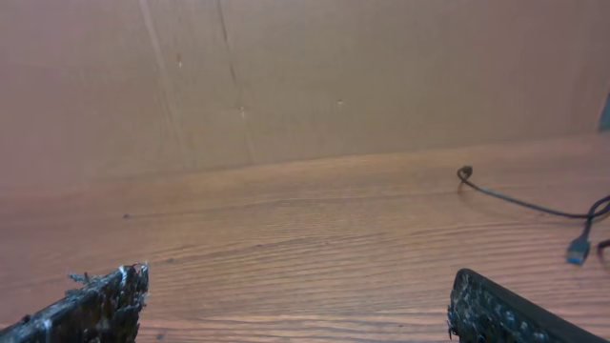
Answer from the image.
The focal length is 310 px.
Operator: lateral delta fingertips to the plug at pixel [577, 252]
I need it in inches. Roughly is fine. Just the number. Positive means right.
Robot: 11
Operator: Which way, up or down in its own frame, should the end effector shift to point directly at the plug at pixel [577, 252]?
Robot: down
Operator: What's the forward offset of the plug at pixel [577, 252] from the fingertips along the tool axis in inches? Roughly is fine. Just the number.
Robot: 7
